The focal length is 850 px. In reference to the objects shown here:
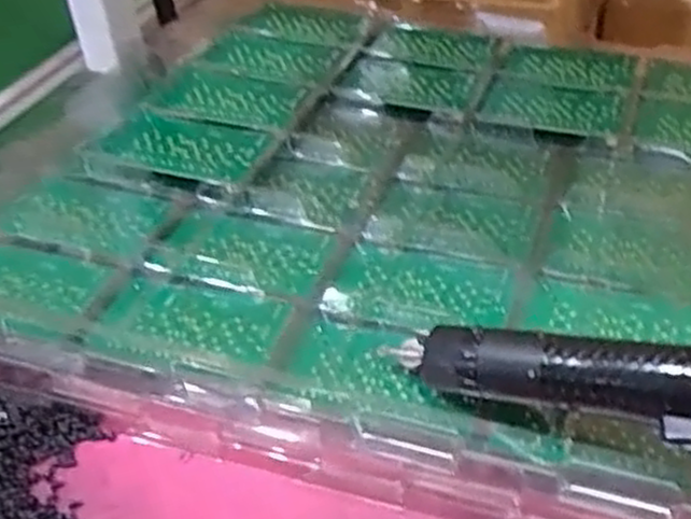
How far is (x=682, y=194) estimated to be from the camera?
1.839 feet

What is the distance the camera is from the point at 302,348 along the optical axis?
0.474 metres

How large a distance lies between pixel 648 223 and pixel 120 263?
33.3 centimetres

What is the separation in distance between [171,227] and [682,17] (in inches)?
51.26

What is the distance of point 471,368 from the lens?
41.4cm

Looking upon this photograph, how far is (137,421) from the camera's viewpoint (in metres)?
0.470

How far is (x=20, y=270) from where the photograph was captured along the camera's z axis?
544 mm

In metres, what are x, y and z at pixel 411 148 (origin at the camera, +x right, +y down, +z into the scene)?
(0.049, -0.082, 0.622)

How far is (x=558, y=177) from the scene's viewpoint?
0.579 m

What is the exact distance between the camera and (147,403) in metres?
0.467

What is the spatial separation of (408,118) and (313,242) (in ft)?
0.513

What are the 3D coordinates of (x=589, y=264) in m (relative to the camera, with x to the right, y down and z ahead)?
(0.149, 0.003, 0.511)

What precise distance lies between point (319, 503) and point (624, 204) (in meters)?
0.280

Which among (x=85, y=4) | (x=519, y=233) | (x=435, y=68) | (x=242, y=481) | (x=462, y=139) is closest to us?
(x=242, y=481)

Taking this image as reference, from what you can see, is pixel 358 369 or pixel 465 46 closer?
pixel 358 369

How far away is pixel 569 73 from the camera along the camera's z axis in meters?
0.663

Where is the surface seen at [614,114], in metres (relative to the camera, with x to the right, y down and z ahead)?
(0.203, -0.109, 0.623)

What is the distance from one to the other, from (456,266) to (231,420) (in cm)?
16.4

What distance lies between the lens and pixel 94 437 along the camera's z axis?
18.78 inches

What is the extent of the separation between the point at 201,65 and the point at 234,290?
0.882ft

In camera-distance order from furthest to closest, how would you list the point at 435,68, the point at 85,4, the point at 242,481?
1. the point at 85,4
2. the point at 435,68
3. the point at 242,481

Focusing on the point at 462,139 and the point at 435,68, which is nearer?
the point at 462,139

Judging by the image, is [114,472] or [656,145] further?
[656,145]
